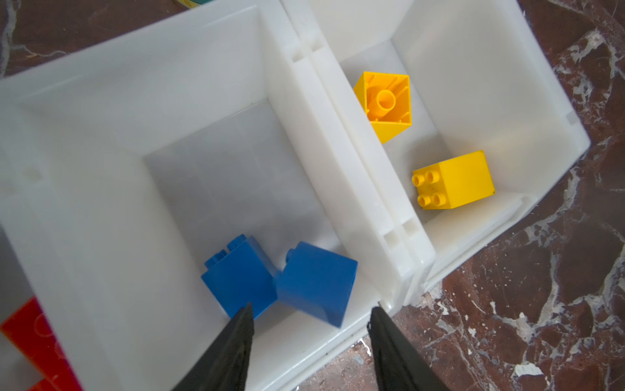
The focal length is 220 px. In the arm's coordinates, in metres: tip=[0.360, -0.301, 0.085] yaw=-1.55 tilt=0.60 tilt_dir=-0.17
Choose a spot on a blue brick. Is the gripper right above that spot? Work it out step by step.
Blue brick: pixel (315, 280)
Spot straight below the gripper: (304, 305)
Offset right in the image ≈ 0.007 m
Offset up in the image ≈ 0.011 m
Image right, in the arm's axes = (cos(yaw), sin(yaw)) = (cos(-1.55), sin(-1.55)) = (0.021, -1.000)
Image up, in the arm's axes = (-sin(yaw), cos(yaw)) = (1.000, 0.021)
Move = offset right × image right + offset up × image up = 0.007 × (0.021, -1.000) + 0.011 × (1.000, 0.021) = (0.011, -0.007) m
New position = tip + move = (0.360, -0.301) + (0.011, -0.007) = (0.371, -0.308) m
Distance to move = √(0.011² + (-0.007)²) = 0.013 m
Lined up (within 0.02 m)? 0.013 < 0.02, so yes
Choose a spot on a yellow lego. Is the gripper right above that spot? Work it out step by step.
Yellow lego: pixel (454, 182)
Spot straight below the gripper: (304, 305)
Offset right in the image ≈ 0.109 m
Offset up in the image ≈ 0.065 m
Image right, in the arm's axes = (cos(yaw), sin(yaw)) = (cos(-1.55), sin(-1.55)) = (0.021, -1.000)
Image up, in the arm's axes = (-sin(yaw), cos(yaw)) = (1.000, 0.021)
Move = offset right × image right + offset up × image up = 0.109 × (0.021, -1.000) + 0.065 × (1.000, 0.021) = (0.067, -0.108) m
New position = tip + move = (0.360, -0.301) + (0.067, -0.108) = (0.427, -0.409) m
Distance to move = √(0.067² + (-0.108)²) = 0.127 m
Lined up (within 0.02 m)? 0.127 ≥ 0.02, so no
